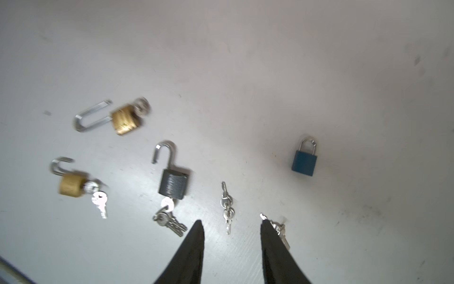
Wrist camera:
To reach the blue padlock at x=305, y=160 starting at the silver key at x=100, y=196, which would be the wrong way to move in the image, left or right?
1. left
2. right
1
In image terms, which way, left or right, should the gripper shift to go from the silver key at x=100, y=196 over to the black padlock at x=174, y=180?
1. right
2. left
1
Suppose a fan blew on the blue padlock at x=305, y=160 from the side that faces the centre of the picture. Which way would it get pushed, right or left?
1. left
2. right
2
